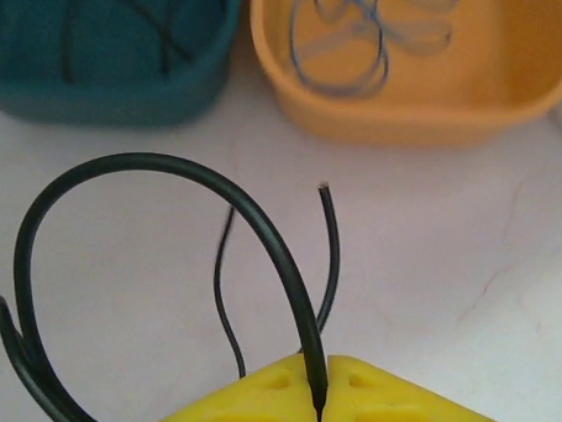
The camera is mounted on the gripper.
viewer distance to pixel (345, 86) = 288 mm
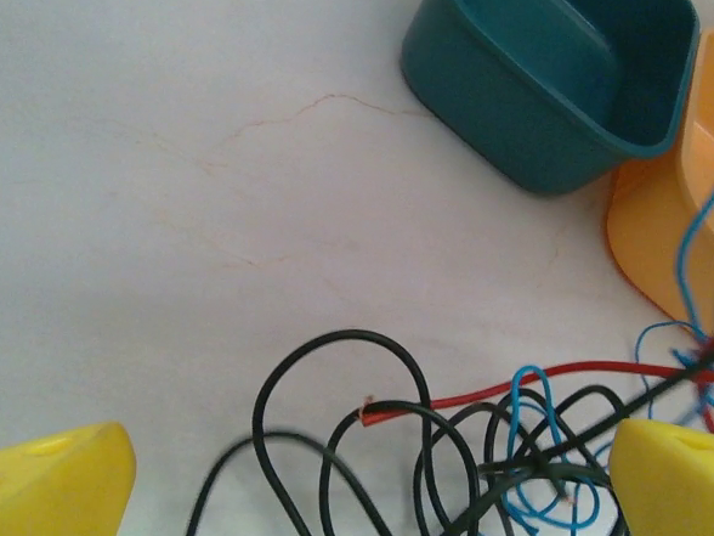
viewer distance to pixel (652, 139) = 264 mm
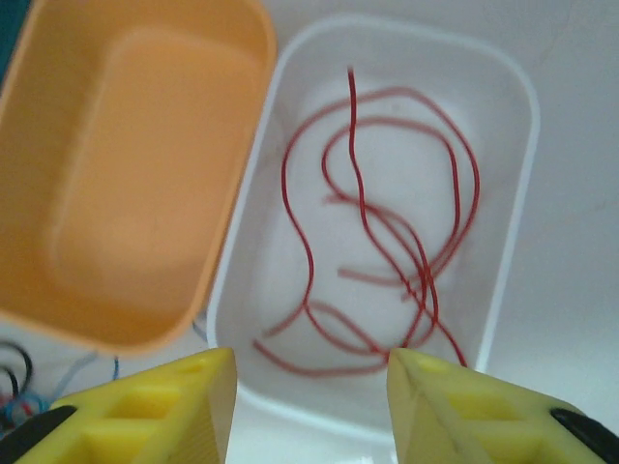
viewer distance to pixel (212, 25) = 275 mm
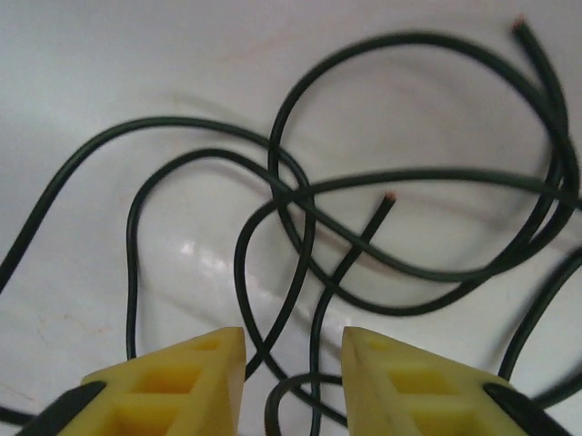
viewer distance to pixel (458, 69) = 93 mm
